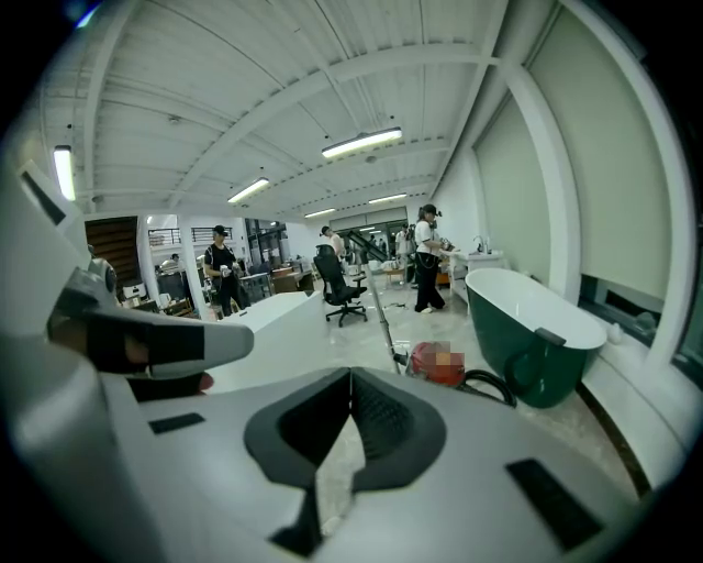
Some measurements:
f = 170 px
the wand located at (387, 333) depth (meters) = 0.93
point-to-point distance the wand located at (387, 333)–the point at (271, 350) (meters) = 0.90
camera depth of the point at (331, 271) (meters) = 2.17
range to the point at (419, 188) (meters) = 4.49
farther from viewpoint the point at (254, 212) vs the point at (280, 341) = point at (254, 212)
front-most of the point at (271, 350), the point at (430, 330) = point at (271, 350)
